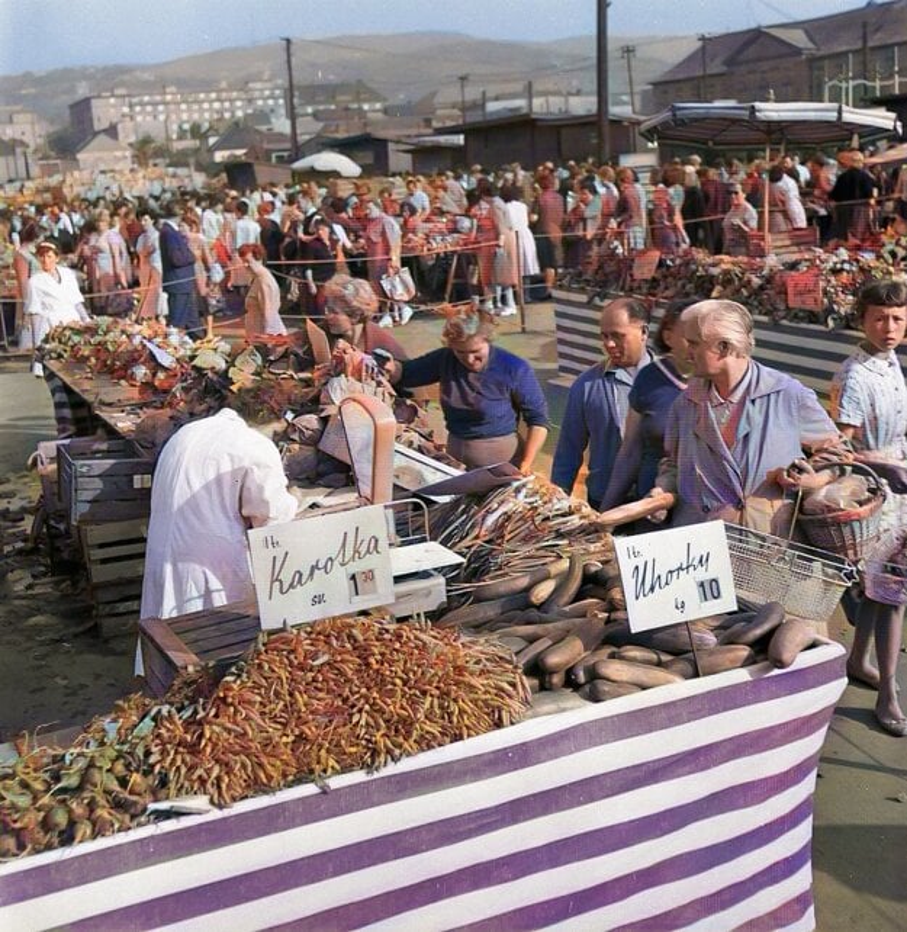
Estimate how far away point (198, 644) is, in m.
2.95
